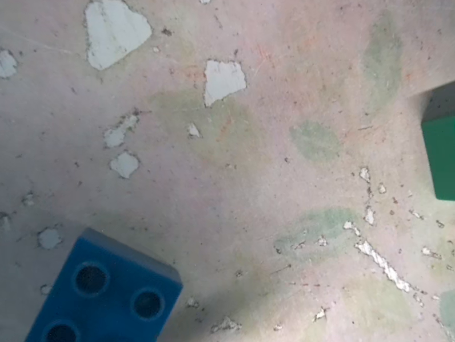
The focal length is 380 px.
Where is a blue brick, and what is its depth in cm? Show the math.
Location: (112, 297)
Opposite edges: (53, 285), (157, 337)
Span in the image = √((157 − 53)² + (337 − 285)²) = 116 px
Actual span ≈ 3.1 cm
Depth = focal length × actual span / span in the image = 380 × 3.1 / 116 = 10.2 cm
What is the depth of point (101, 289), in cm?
10.2
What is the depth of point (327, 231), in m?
0.147
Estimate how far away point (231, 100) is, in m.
0.130
